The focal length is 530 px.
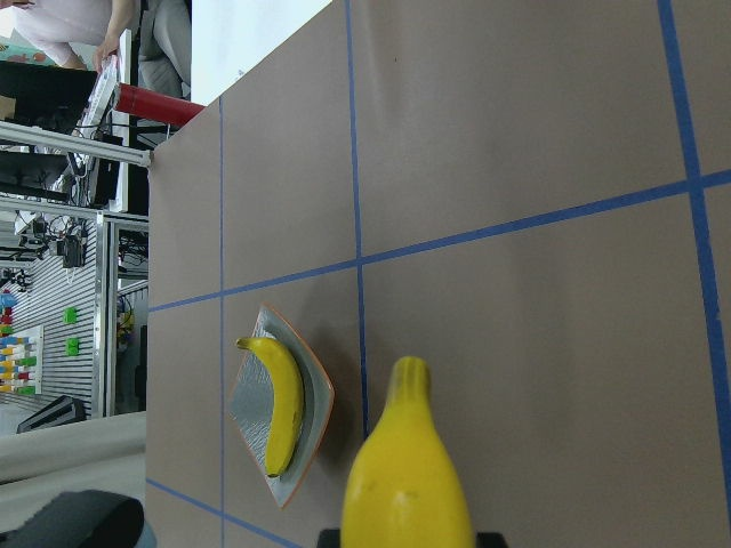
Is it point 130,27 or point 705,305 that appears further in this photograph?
point 130,27

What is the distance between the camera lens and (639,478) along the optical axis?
42.5 cm

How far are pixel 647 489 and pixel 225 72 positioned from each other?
1.23 meters

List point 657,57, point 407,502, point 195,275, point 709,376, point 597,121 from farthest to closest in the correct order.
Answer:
point 195,275 > point 597,121 > point 657,57 > point 709,376 > point 407,502

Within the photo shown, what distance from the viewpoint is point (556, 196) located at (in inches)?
19.50

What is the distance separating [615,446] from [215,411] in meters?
0.75

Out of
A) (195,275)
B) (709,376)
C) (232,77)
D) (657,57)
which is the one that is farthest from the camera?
(232,77)

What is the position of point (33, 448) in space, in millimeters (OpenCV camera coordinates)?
(-977, 517, 1543)

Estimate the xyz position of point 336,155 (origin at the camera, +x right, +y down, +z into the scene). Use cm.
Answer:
(-4.2, -16.8, 75.8)

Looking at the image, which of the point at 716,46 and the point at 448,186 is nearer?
the point at 716,46

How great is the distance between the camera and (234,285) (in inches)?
38.16

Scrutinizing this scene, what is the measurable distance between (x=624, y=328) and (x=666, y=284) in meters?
0.05

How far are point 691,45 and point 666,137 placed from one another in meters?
0.07

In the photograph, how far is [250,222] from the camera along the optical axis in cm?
93.5

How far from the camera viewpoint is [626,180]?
1.466ft

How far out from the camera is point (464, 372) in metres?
0.56

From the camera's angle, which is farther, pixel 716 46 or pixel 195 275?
pixel 195 275

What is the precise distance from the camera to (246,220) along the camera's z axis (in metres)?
0.95

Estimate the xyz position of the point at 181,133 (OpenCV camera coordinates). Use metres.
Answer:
(-0.424, -0.320, 1.209)

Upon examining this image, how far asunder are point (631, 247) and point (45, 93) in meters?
2.10

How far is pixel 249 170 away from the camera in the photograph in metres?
0.95

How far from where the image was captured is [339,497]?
0.70 meters

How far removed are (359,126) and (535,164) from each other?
289mm
